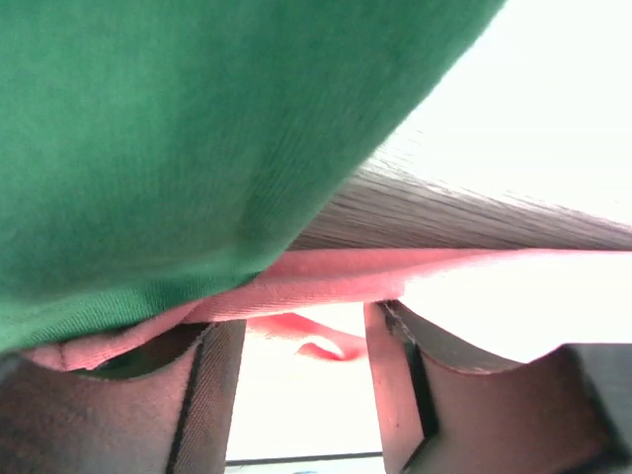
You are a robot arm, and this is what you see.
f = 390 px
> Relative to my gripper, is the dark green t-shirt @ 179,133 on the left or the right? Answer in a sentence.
Measured against the claw, the dark green t-shirt @ 179,133 lies left.
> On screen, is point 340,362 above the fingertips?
No.
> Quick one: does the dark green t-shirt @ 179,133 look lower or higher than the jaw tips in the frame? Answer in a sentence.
In the frame, the dark green t-shirt @ 179,133 appears higher than the jaw tips.
